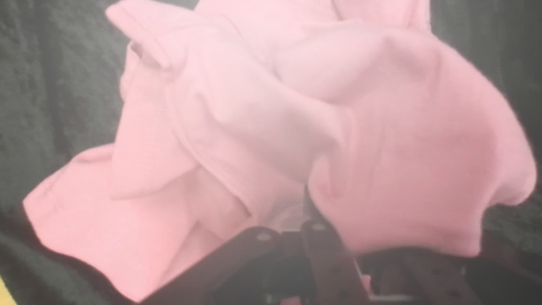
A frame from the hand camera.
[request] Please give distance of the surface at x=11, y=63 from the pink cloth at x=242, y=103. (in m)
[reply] 0.139 meters
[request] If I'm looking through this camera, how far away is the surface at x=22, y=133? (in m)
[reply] 0.193 meters
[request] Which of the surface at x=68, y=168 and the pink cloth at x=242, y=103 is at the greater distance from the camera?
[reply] The surface at x=68, y=168
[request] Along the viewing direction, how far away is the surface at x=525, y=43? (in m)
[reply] 0.177 meters
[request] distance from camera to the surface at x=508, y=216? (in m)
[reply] 0.186 meters
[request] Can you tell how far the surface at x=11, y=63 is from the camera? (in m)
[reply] 0.189 meters
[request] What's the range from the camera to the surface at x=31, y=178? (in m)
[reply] 0.195 meters
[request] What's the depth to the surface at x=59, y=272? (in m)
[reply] 0.198 meters
